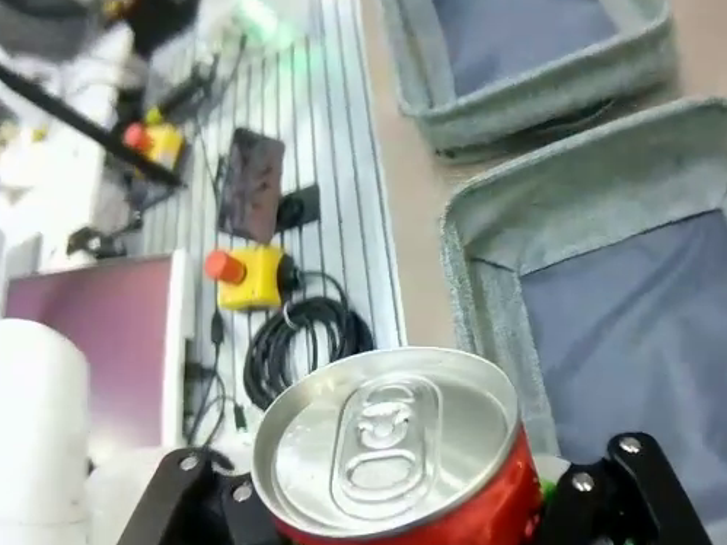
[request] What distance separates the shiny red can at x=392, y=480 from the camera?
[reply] The camera's distance to the shiny red can at x=392, y=480 comes out to 9.1 cm.
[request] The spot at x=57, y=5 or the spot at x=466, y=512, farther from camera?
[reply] Comparing the spot at x=466, y=512 and the spot at x=57, y=5, the more distant object is the spot at x=57, y=5.
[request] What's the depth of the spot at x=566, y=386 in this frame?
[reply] From the viewpoint of this photo, the spot at x=566, y=386 is 33.3 cm away.
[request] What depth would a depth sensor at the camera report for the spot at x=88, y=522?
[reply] In camera coordinates, the spot at x=88, y=522 has a depth of 31.7 cm.
